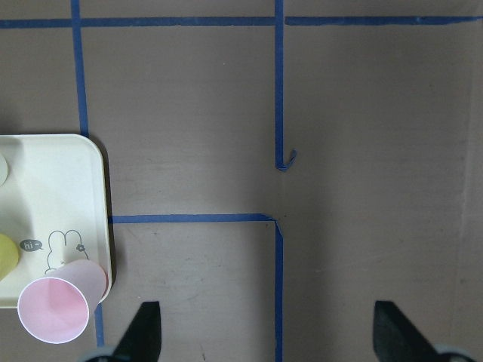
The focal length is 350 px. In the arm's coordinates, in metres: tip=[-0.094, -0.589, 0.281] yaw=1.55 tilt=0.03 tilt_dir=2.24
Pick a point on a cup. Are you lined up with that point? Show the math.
Cup: at (57, 303)
Where the gripper would land: (249, 206)
Gap right in the image ≈ -0.240 m
Gap up in the image ≈ -0.111 m
Image right, in the arm's axes = (cos(yaw), sin(yaw)) = (cos(1.55), sin(1.55)) = (0.021, 1.000)
Image up, in the arm's axes = (-sin(yaw), cos(yaw)) = (-1.000, 0.021)
Move = gap right × image right + gap up × image up = -0.240 × (0.021, 1.000) + (-0.111) × (-1.000, 0.021) = (0.106, -0.242) m
New position = tip + move = (-0.094, -0.589) + (0.106, -0.242) = (0.012, -0.831) m
Distance to move = √(0.106² + (-0.242)²) = 0.264 m
Lined up (within 0.02 m)? 0.264 ≥ 0.02, so no
